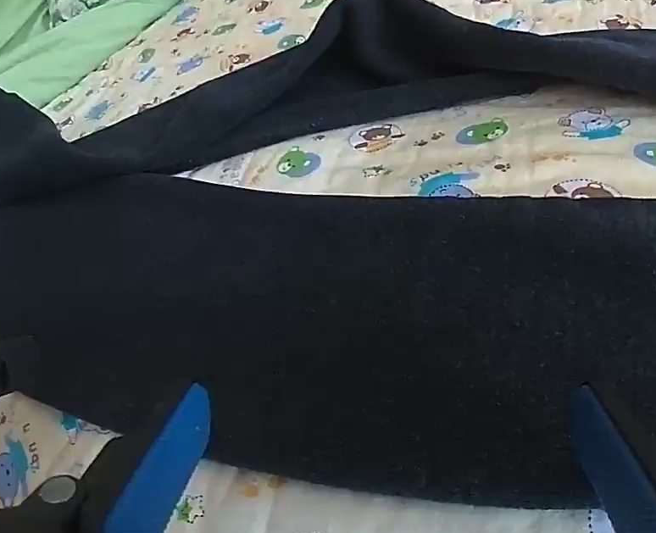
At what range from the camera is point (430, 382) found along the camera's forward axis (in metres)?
0.154

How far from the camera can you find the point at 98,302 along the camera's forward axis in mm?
241

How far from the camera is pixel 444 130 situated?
0.912ft

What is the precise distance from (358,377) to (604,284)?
8.5 centimetres

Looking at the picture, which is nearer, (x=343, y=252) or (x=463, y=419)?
(x=463, y=419)

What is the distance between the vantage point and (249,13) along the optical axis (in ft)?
1.608

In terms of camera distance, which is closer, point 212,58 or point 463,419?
point 463,419

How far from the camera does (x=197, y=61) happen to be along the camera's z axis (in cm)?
45.1

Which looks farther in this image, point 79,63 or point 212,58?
point 79,63

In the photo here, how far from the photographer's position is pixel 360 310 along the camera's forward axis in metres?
0.183

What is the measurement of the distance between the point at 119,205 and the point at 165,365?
12.7 centimetres

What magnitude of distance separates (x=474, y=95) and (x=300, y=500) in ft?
0.778

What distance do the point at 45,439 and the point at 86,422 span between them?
0.027 metres

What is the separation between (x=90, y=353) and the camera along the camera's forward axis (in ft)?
0.734

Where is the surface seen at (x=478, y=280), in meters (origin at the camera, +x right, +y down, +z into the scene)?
(0.051, 0.005, 0.173)

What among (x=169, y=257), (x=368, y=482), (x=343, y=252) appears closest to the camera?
(x=368, y=482)

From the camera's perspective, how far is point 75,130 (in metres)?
0.454

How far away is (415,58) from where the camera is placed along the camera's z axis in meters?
0.298

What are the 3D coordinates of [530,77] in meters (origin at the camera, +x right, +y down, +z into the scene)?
(0.113, -0.107, 0.266)

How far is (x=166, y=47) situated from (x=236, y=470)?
476 millimetres

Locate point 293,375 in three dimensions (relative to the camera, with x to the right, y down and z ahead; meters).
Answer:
(-0.012, 0.037, 0.177)

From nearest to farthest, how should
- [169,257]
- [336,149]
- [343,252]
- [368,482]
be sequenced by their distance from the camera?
[368,482] → [343,252] → [169,257] → [336,149]
